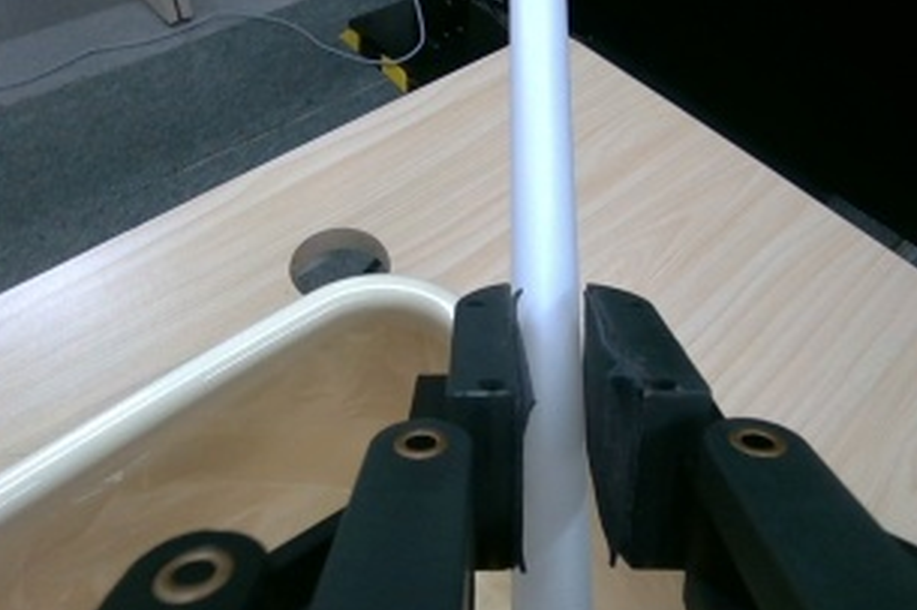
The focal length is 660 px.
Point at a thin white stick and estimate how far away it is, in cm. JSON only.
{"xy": [542, 163], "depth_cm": 11.4}
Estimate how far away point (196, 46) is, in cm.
139.2
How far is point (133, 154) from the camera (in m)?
1.204
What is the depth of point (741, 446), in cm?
7.1
